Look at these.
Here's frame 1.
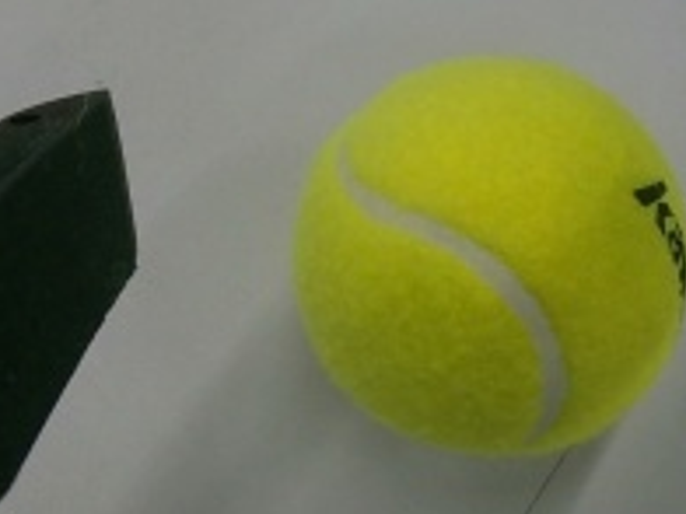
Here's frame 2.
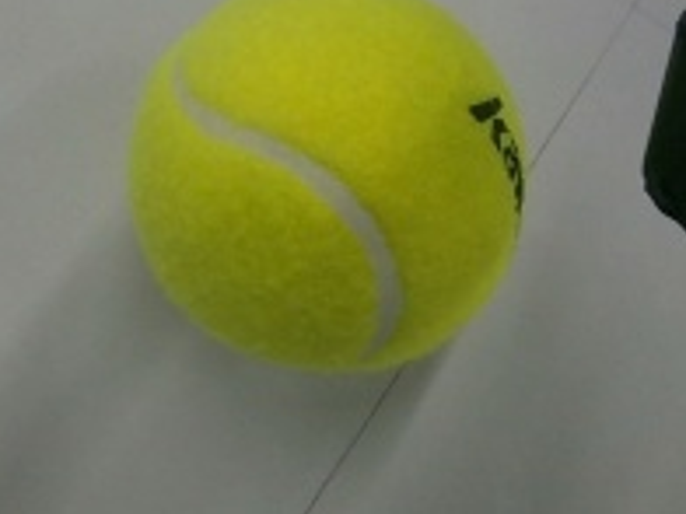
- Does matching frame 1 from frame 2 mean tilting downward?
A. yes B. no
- B
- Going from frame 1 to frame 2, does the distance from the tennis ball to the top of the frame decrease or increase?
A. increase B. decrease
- B
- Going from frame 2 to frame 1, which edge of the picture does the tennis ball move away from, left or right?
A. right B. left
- B
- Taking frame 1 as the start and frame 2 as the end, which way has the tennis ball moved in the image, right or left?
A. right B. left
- B
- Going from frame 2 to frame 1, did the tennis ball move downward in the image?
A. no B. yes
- B
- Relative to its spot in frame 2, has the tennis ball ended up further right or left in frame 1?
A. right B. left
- A
